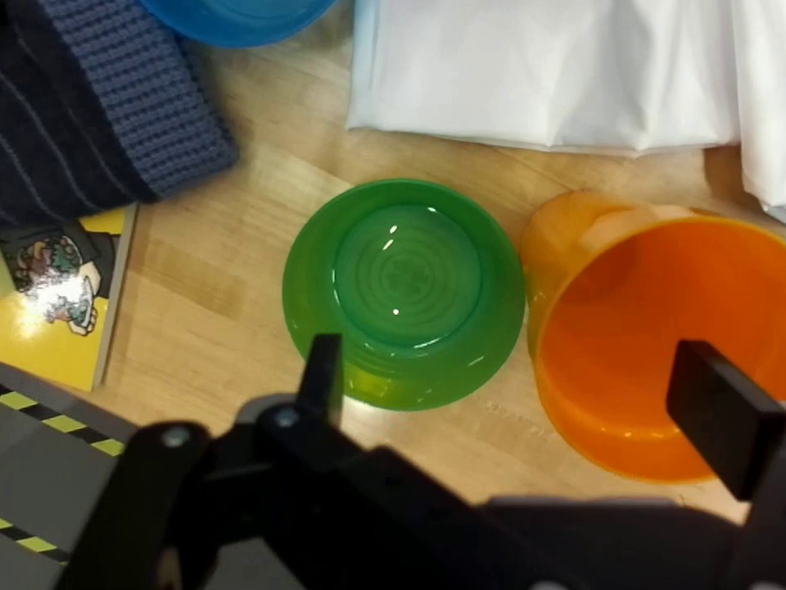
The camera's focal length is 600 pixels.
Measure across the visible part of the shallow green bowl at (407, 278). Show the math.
Real size ≈ 12.1 cm
Opposite edges: (316, 212), (494, 374)
Size in the image = √((494 − 316)² + (374 − 212)²) = 241 px
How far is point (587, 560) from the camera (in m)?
0.082
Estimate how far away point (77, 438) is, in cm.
159.7
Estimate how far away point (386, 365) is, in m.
0.338
